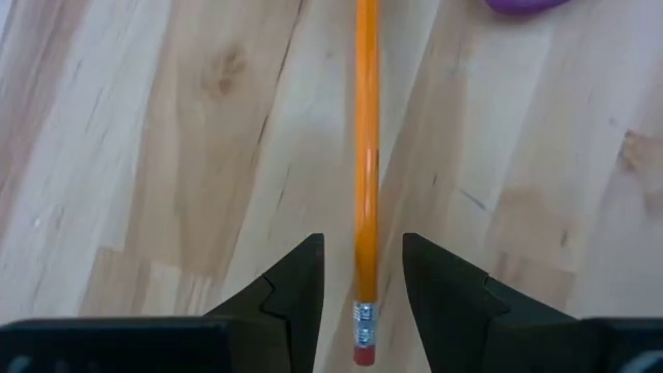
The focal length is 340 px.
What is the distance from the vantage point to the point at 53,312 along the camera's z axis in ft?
0.375

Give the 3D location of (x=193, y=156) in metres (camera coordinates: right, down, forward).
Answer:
(-0.049, -0.011, 0.115)

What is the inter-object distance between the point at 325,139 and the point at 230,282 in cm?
6.2

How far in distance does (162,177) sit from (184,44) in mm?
46

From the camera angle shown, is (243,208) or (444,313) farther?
(243,208)

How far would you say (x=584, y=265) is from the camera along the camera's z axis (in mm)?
138

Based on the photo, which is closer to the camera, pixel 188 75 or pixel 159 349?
pixel 159 349

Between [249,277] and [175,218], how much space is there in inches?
1.30

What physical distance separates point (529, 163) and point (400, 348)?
0.089 m

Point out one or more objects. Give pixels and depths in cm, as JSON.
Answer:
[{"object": "orange pencil", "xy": [368, 155], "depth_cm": 11.5}]

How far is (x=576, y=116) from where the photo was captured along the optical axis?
0.132 m

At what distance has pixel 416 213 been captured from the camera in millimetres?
127

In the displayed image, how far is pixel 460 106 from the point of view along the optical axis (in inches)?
4.94

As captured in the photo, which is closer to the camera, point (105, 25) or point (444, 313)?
point (444, 313)

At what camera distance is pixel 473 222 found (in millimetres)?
130

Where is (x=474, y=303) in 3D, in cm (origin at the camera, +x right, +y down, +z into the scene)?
(2.6, 2.1, 6.3)

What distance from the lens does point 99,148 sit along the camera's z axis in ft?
0.365

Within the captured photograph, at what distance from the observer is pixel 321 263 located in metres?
0.089
